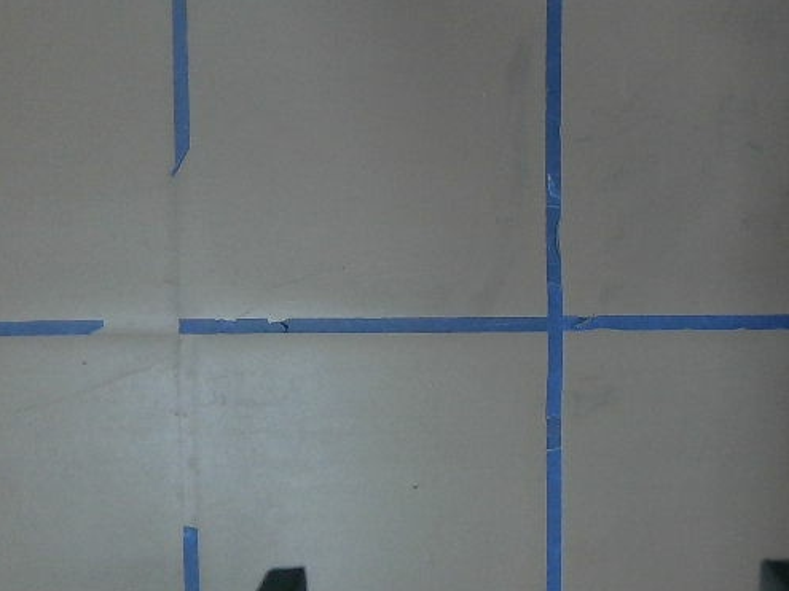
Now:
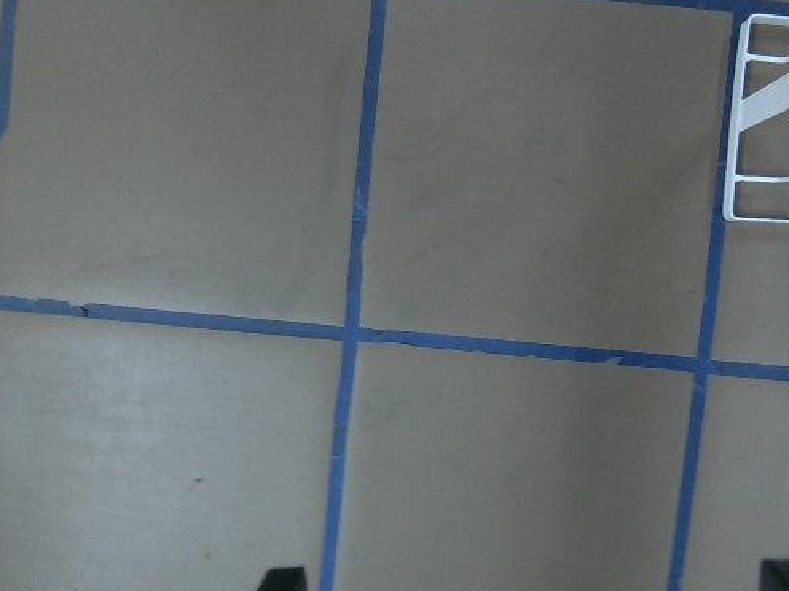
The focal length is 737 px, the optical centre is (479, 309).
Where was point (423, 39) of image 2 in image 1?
[603, 16]
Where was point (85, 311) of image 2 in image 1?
[285, 326]
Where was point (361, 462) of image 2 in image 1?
[576, 453]
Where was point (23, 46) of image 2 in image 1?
[199, 67]
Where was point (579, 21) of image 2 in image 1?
out of view
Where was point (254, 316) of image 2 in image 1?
[455, 315]
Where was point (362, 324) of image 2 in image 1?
[566, 312]
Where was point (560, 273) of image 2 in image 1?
[763, 240]
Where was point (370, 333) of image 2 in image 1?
[575, 321]
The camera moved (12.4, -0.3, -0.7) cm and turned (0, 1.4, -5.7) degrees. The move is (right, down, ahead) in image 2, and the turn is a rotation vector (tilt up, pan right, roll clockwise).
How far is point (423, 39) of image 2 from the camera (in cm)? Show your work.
Same point in image 1: (603, 16)
Lens distortion: small
With the camera's turn undone = (603, 16) rotated by (0, -1.4, 5.7) degrees = (613, 30)
Parallax in x = 613 - 423 = 190 px
Pixels from centre = 613 - 479 = 134 px
Depth = (focal length × move right - pixels from centre × move ahead) / parallax = (737 × 12.4 - 134 × (-0.7)) / 190 = (9138.8 - (-93.8)) / 190 = 9232.6 / 190 = 48.6 cm
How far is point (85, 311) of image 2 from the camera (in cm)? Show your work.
Same point in image 1: (285, 326)
Lens distortion: small
With the camera's turn undone = (285, 326) rotated by (0, -1.4, 5.7) degrees = (265, 306)
Parallax in x = 265 - 85 = 180 px
Pixels from centre = 265 - 479 = -214 px
Depth = (focal length × move right - pixels from centre × move ahead) / parallax = (737 × 12.4 - (-214) × (-0.7)) / 180 = (9138.8 - 149.8) / 180 = 8989 / 180 = 49.9 cm
